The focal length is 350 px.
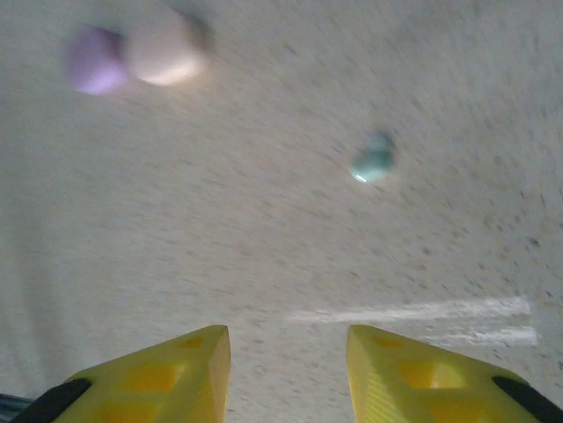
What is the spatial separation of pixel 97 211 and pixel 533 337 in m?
0.358

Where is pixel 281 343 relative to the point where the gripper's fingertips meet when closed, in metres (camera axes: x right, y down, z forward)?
(-0.002, 0.061, 0.164)

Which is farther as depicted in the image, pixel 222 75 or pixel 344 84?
pixel 222 75

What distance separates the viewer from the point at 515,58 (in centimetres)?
15.6

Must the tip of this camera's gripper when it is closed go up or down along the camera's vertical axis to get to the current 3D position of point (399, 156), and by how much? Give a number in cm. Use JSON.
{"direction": "up", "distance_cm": 6.7}

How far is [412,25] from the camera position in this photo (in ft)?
0.569

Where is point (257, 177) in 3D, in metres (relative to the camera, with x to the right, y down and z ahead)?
(-0.018, -0.026, 0.238)

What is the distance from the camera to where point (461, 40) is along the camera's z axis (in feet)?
0.540

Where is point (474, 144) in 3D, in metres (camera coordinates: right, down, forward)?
(0.096, -0.035, 0.171)

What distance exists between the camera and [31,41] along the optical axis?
331 mm

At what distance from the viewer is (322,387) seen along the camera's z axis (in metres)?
0.248

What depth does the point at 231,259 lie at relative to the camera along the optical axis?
26.5 cm

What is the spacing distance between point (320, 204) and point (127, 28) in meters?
0.208

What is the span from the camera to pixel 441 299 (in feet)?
0.638

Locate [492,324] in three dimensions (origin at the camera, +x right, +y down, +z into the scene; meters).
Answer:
(0.113, 0.059, 0.184)

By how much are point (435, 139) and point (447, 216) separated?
4.1 centimetres

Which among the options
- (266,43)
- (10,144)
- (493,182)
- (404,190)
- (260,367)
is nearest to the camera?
(493,182)

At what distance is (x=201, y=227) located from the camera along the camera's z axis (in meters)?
0.274

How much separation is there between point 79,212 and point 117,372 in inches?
13.30

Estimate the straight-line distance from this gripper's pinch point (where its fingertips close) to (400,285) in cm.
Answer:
13.1

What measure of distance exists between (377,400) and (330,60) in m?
0.181

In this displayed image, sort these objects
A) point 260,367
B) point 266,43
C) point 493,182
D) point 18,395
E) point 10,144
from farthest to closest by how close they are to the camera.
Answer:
point 18,395 > point 10,144 > point 260,367 > point 266,43 > point 493,182

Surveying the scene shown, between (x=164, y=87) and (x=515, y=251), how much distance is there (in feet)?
0.831

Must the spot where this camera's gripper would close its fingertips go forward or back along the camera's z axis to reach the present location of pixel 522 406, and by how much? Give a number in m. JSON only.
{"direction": "back", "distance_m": 0.039}

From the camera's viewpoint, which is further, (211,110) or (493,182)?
(211,110)

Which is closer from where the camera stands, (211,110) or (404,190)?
(404,190)

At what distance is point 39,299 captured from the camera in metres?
0.438
